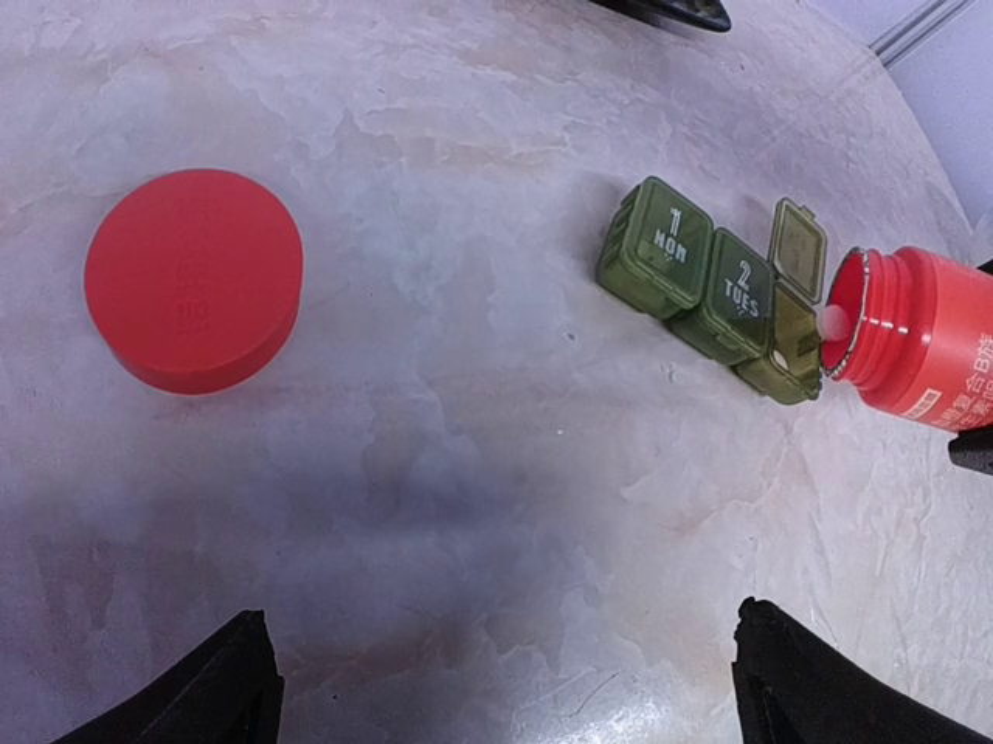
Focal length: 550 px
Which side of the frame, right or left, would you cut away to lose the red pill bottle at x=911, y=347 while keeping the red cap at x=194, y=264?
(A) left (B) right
(B) right
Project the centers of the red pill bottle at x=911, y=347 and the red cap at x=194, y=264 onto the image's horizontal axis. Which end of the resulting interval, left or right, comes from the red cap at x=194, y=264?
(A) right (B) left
(B) left
